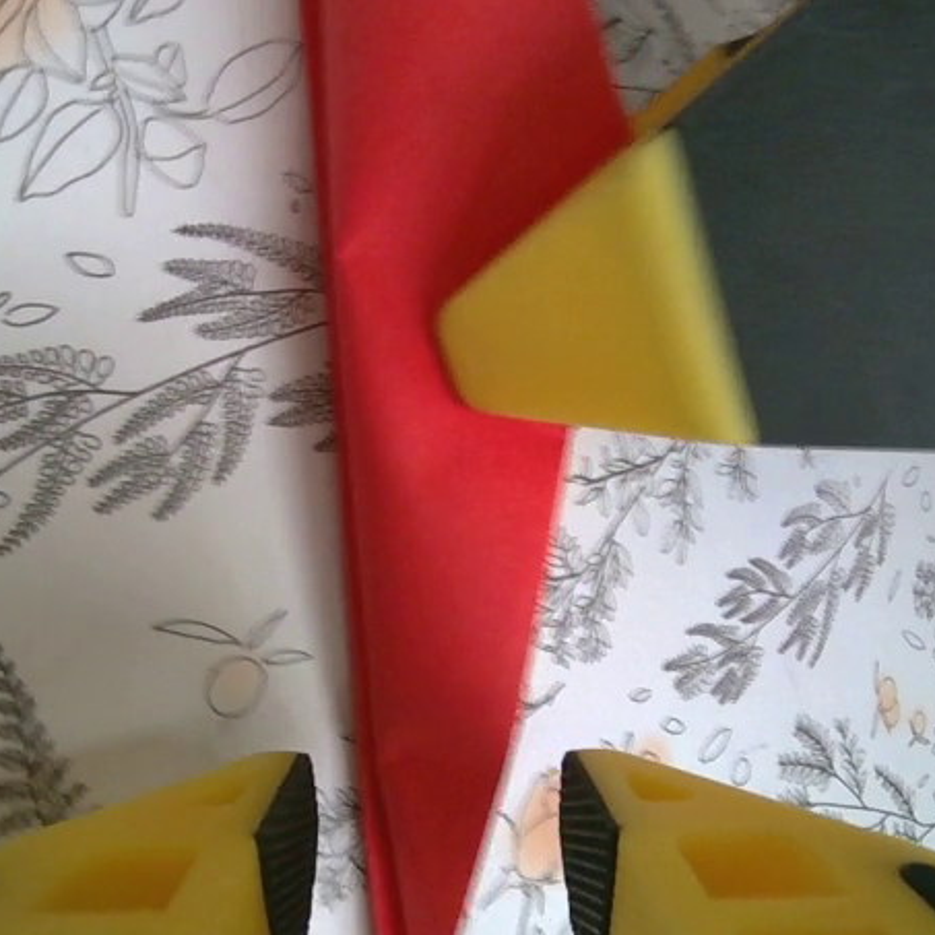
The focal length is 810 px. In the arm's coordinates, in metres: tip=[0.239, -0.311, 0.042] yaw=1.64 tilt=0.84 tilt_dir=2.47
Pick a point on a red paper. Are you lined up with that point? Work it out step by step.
Red paper: pixel (465, 106)
Where the gripper would land, going straight down: (323, 750)
Offset right in the image: about 0.007 m
Offset up in the image: about 0.090 m
Image right, in the arm's axes = (cos(yaw), sin(yaw)) = (cos(1.64), sin(1.64)) = (-0.069, 0.998)
Image up, in the arm's axes = (-sin(yaw), cos(yaw)) = (-0.998, -0.069)
Move = offset right * image right + offset up * image up = 0.007 * (-0.069, 0.998) + 0.090 * (-0.998, -0.069) = (-0.090, 0.001) m
Goal = tip + move = (0.239, -0.311) + (-0.090, 0.001) = (0.149, -0.310) m
Length of the move = sqrt((-0.090)^2 + 0.001^2) = 0.090 m
Lined up (within 0.02 m)? 0.090 >= 0.02, so no
